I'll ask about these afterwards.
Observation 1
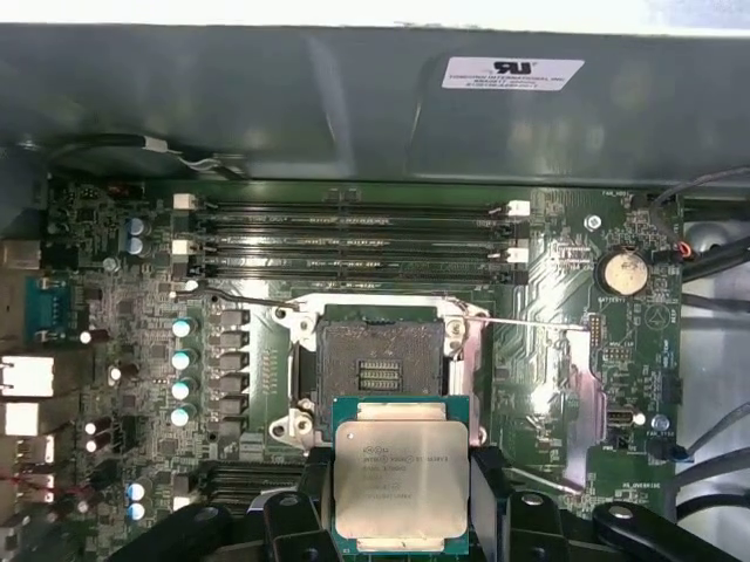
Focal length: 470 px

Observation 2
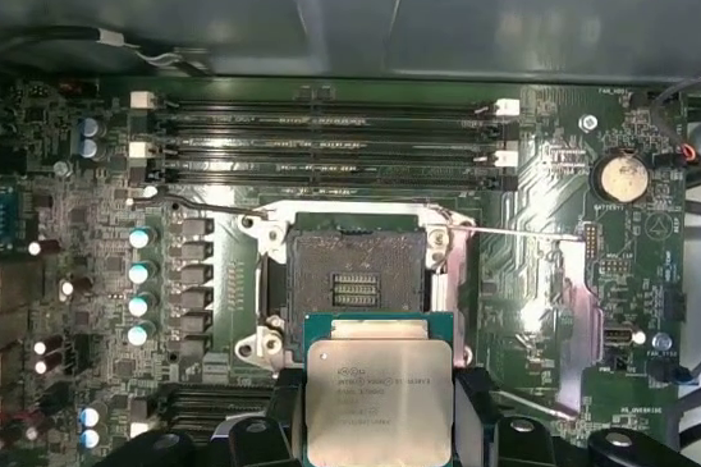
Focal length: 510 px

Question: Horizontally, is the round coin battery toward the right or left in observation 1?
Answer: right

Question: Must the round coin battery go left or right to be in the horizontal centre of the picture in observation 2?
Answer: left

